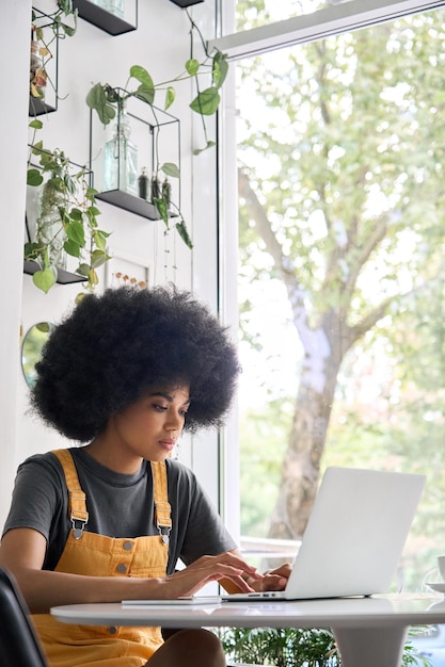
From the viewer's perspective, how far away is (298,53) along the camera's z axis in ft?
13.5

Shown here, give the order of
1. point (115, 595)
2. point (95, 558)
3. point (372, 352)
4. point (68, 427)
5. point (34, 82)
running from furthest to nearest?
point (372, 352) → point (34, 82) → point (68, 427) → point (95, 558) → point (115, 595)

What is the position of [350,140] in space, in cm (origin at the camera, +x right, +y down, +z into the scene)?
(52, -78, 395)

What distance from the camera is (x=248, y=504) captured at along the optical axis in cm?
403

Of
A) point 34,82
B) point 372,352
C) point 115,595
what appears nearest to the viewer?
point 115,595

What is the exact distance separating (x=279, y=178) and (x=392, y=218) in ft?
1.78

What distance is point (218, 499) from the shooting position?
3.99 meters

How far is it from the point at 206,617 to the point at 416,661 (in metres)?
2.27

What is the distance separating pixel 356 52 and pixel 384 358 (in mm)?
1253

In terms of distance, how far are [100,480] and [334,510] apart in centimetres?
83

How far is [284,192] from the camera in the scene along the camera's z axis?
13.4 ft

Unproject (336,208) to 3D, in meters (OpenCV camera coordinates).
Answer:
(0.46, -0.51, 3.96)

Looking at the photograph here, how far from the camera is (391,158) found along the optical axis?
12.6 feet

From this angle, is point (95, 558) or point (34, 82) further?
point (34, 82)

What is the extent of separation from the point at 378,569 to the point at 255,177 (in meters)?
2.63

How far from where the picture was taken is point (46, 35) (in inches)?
129

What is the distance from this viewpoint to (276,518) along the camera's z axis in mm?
3947

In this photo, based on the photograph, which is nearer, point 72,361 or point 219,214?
point 72,361

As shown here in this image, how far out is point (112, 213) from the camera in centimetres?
354

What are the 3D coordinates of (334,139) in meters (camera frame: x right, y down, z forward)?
(0.46, -0.79, 3.99)

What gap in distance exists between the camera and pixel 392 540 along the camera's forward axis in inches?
70.4

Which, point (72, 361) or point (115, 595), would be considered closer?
point (115, 595)

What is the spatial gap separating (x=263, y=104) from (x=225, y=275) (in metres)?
0.75
